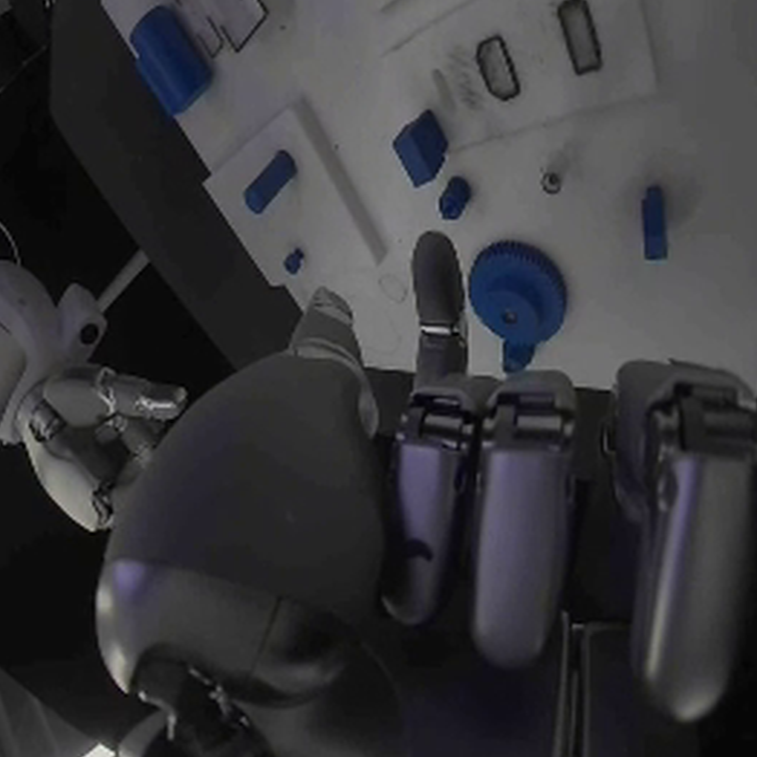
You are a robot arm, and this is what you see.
If a hand at the photo's centre reaches for the blue gear, does it go left or right? Format: JSON
=> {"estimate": "right"}
After mirroring the image top-to-bottom, which would appear higher, the blue block @ (420, 145) or the blue gear? Format: JSON
=> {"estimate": "the blue gear"}
